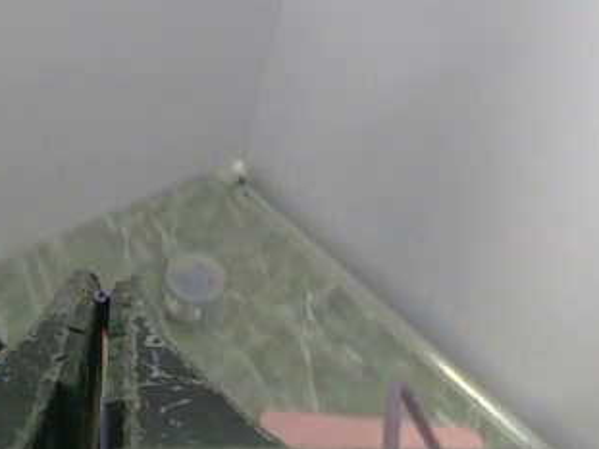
**What's the depth to the point at x=35, y=419?
A. 3 cm
B. 13 cm
C. 5 cm
D. 8 cm**
D

**Estimate the camera's range to the point at x=282, y=20.
A. 56 cm
B. 95 cm**
B

**Can you tell how far the point at x=326, y=340 is from the camera?
A. 137 cm
B. 90 cm**
B

**ok so the point at x=303, y=370 and the point at x=247, y=446, which one is further away from the camera in this shot
A. the point at x=247, y=446
B. the point at x=303, y=370**
B

**Would you say the point at x=149, y=74 sits under 50 cm away from the camera?
A. Yes
B. No**
B

**Please estimate how far the point at x=326, y=340 lies from the point at x=247, y=446.
A. 48 cm
B. 83 cm**
B

**depth of the point at x=262, y=367
A. 48 cm
B. 85 cm**
B

